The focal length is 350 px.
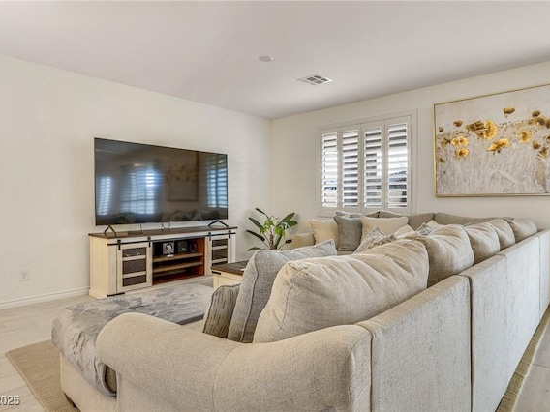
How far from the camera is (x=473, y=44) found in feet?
10.4

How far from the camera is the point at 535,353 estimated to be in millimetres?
2359

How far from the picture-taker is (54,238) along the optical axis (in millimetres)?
3707

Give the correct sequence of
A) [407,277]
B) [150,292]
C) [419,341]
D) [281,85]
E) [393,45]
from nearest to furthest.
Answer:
[419,341] < [407,277] < [150,292] < [393,45] < [281,85]

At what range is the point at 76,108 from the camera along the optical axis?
383 centimetres

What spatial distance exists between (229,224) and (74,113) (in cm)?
250

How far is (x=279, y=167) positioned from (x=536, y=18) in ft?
12.8

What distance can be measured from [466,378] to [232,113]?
15.9ft

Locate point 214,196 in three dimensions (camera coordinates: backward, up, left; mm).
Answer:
(-4977, 129, 852)

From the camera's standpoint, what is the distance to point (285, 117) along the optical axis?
5.90m

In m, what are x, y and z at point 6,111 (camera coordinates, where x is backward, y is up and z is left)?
(-3.40, 0.91, 2.58)

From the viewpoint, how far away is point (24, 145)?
3498 mm

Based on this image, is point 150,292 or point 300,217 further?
point 300,217

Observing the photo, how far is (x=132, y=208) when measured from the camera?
13.4 feet

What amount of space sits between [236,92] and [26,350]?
3.44 meters

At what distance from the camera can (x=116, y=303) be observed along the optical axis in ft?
6.31

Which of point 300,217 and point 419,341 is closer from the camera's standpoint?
point 419,341

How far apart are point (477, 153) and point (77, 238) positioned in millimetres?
4511

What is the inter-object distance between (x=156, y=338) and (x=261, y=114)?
500 cm

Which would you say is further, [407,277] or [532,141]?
[532,141]

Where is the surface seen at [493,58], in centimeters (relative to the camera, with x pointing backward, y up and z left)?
(-345, 144, -213)

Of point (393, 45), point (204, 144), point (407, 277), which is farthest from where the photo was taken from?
point (204, 144)

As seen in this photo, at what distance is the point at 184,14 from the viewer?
266 cm
